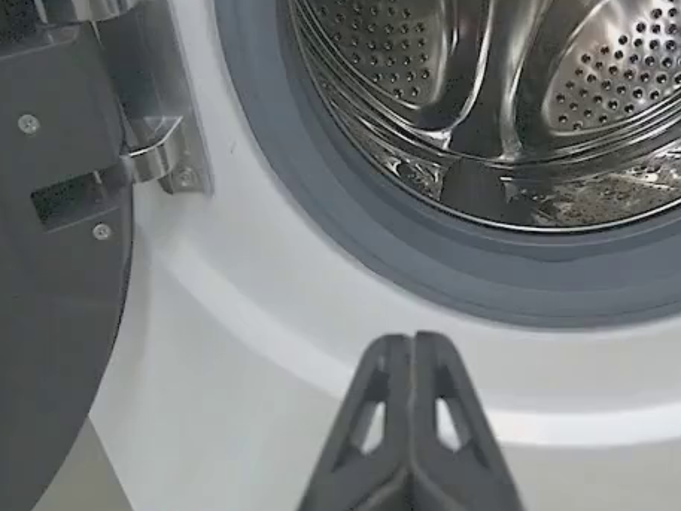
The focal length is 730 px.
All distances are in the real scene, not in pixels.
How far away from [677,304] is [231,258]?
0.831 ft

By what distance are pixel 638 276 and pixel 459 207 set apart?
131 millimetres

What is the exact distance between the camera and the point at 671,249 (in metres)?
0.401

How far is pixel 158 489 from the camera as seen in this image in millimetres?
526

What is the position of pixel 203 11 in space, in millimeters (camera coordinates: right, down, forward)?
(-63, -111, 351)

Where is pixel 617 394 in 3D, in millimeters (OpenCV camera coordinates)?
(168, 86, 429)

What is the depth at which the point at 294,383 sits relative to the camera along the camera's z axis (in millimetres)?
443

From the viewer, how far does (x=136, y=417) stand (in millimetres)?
483

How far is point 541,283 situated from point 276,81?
0.600 ft

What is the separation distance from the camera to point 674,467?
17.00 inches

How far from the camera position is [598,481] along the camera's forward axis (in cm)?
44.9

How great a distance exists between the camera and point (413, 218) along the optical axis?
0.446 meters

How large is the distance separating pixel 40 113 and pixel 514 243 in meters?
0.280

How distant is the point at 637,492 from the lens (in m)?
0.450

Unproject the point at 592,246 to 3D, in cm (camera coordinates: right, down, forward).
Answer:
(15.5, -0.6, 44.2)

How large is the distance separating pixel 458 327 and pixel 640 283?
106mm

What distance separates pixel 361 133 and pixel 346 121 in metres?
0.016

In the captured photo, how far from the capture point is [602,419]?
43.5 centimetres
